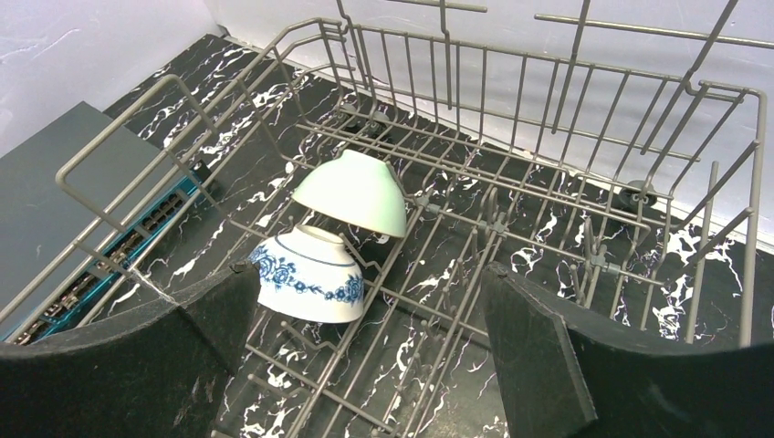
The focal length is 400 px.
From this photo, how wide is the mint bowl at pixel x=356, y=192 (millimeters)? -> 95 mm
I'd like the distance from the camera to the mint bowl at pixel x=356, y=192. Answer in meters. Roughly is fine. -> 0.35 m
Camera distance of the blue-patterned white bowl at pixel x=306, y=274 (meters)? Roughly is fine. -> 0.31 m
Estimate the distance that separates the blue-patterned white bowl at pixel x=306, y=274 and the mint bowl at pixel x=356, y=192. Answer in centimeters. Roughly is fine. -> 9 cm
